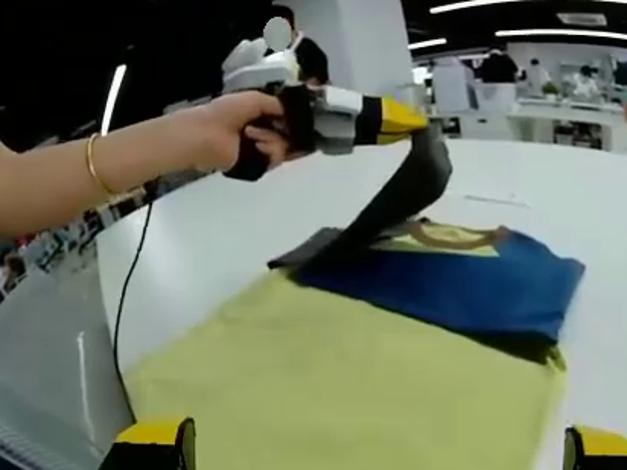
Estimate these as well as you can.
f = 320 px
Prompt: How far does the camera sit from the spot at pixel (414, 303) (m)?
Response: 0.286 meters

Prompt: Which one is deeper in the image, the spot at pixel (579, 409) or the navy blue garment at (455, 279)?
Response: the navy blue garment at (455, 279)

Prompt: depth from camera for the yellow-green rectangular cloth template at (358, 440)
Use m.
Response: 0.177 meters

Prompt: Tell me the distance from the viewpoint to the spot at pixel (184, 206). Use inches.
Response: 45.4 inches

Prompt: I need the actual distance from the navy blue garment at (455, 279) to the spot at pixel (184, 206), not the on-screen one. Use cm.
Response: 107.5 centimeters

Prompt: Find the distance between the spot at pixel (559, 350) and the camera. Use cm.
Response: 17.3 centimeters

